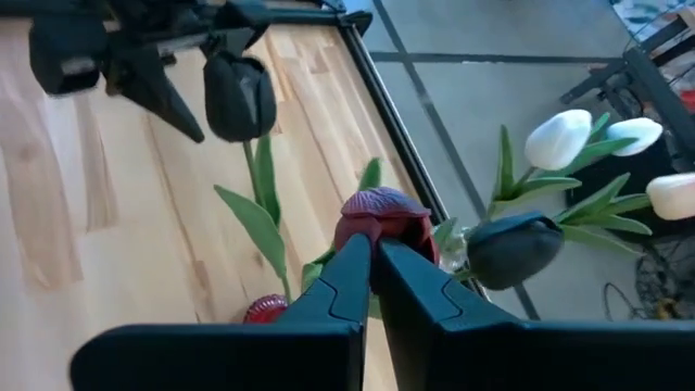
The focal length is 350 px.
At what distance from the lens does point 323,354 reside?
0.035 m

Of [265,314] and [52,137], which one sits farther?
[52,137]

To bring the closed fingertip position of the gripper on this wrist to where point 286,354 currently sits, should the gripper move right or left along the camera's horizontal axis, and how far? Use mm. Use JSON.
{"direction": "left", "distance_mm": 16}

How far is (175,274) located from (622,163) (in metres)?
2.367

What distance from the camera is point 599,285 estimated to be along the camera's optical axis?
2093mm

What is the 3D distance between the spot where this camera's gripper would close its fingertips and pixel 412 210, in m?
0.016

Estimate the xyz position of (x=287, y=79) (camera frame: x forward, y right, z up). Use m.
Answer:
(0.552, -0.091, 0.176)

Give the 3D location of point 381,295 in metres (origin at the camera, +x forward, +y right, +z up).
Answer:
(0.093, 0.010, -0.027)

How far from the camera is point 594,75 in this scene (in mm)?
2541

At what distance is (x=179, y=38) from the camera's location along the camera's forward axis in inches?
11.09

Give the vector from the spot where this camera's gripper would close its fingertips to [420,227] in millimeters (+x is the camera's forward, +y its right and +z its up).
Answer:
(1, 13, 7)

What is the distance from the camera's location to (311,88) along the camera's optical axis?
0.566 m

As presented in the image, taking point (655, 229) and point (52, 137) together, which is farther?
point (655, 229)

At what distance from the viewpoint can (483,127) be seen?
212.5 cm

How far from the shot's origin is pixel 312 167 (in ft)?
1.670

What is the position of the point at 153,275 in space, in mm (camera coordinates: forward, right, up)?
(373, -205, -89)

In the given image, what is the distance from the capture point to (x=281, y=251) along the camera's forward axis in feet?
0.771

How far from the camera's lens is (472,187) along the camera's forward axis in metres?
1.880

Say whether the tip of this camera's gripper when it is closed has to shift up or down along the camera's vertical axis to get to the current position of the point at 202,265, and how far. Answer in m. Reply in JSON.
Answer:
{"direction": "down", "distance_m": 0.065}

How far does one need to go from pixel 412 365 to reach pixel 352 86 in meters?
0.578

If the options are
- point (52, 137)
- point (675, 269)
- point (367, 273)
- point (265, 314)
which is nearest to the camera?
point (367, 273)

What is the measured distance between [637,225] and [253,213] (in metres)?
0.313

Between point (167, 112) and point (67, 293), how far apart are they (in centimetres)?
21.7

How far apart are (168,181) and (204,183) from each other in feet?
0.131

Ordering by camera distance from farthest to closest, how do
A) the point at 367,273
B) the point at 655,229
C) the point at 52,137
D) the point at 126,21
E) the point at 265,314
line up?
the point at 655,229 > the point at 52,137 > the point at 265,314 > the point at 126,21 > the point at 367,273

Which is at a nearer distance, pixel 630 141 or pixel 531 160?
pixel 531 160

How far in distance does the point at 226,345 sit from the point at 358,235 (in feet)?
0.233
